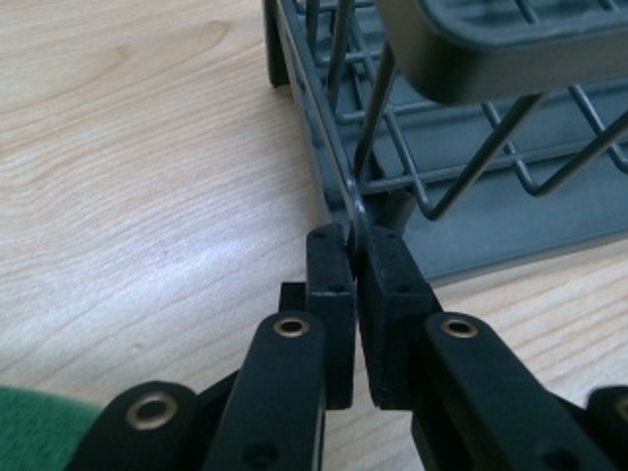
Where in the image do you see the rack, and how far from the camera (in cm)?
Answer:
(354, 201), 8.5 centimeters
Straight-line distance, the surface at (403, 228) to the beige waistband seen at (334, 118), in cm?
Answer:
no beige waistband in this image
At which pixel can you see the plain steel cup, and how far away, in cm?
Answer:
plain steel cup not found
